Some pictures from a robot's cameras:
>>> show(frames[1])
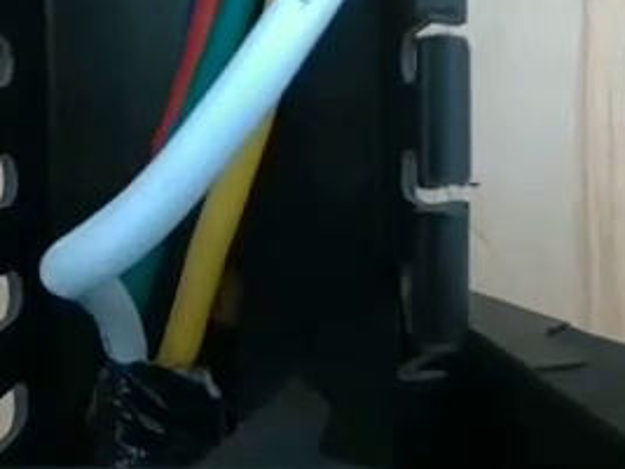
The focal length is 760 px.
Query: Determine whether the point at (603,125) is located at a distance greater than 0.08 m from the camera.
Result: Yes.
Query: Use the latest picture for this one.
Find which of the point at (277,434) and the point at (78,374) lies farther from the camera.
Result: The point at (78,374).
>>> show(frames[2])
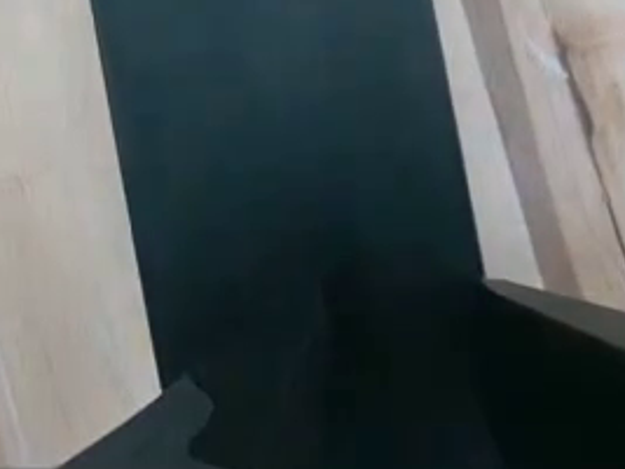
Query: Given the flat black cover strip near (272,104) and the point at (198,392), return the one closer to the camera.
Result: The point at (198,392).
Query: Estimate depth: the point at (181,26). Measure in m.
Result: 0.106 m.
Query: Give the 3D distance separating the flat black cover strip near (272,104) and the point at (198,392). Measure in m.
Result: 0.048 m.
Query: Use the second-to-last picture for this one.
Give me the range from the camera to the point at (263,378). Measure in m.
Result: 0.108 m.
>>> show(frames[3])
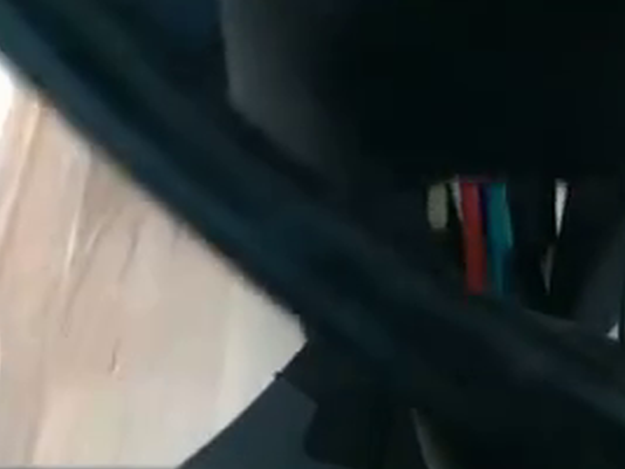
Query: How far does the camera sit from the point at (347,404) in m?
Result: 0.070 m.
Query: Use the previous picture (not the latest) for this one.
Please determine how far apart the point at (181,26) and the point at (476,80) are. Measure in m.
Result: 0.073 m.
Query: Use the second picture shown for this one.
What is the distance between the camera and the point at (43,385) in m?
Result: 0.164 m.
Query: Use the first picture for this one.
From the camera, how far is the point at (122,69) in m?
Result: 0.106 m.
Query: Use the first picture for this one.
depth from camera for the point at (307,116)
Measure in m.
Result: 0.106 m.
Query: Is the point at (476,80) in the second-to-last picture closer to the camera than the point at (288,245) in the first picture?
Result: No.
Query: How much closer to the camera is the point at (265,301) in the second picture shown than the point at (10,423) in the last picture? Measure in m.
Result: 0.102 m.
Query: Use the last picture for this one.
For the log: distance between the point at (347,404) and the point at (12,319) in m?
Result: 0.176 m.
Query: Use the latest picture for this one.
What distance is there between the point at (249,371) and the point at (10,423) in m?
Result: 0.066 m.
